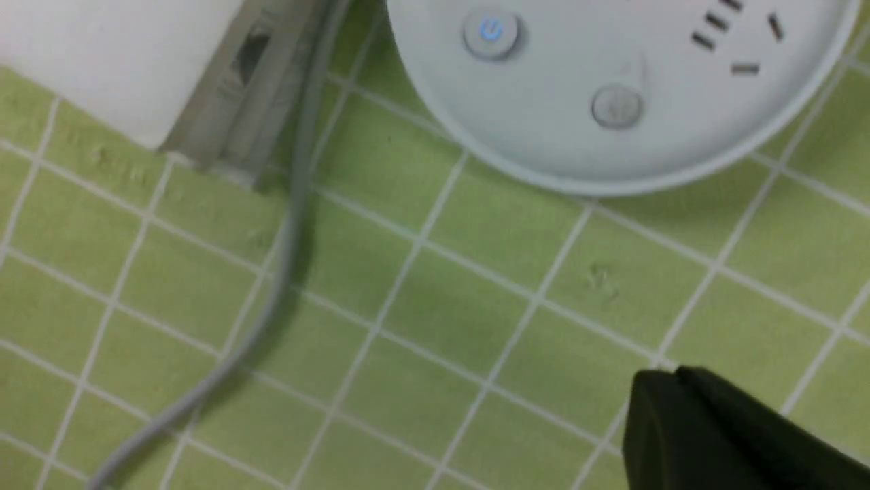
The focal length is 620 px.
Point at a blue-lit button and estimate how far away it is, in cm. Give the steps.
Location: (491, 29)
Edge pixels: (463, 33), (518, 33)
Span in pixels = 518 − 463 = 55 px
Real span ≈ 1.5 cm
Distance from the camera = focal length × real span ÷ span in pixels = 620 × 1.5 ÷ 55 = 16.9 cm
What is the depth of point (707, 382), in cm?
10.1
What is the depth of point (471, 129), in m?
0.19
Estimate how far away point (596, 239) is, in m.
0.22
